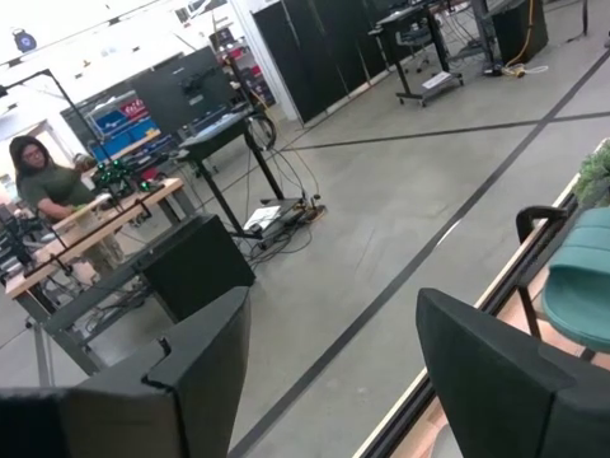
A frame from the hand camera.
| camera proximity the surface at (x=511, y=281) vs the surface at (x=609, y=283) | The surface at (x=609, y=283). |
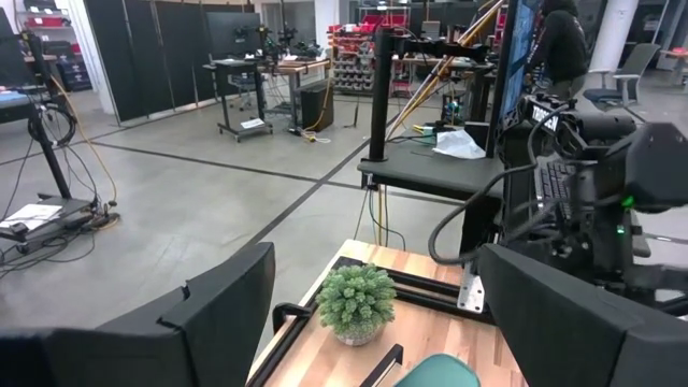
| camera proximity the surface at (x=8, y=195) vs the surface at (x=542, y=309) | The surface at (x=542, y=309). |
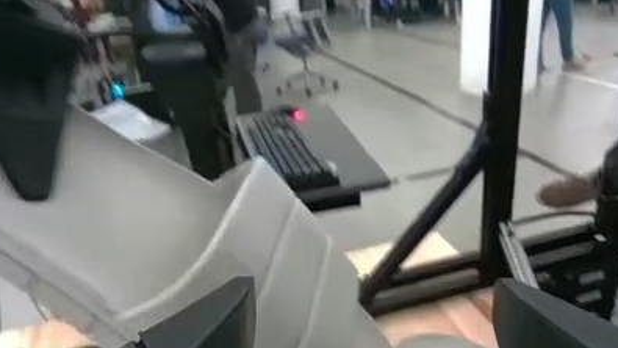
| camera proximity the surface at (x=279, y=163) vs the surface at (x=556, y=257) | The surface at (x=556, y=257). |
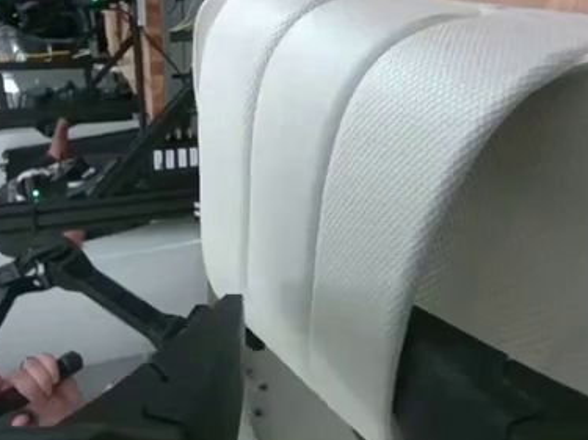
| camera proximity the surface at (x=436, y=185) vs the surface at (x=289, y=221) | The surface at (x=436, y=185). |
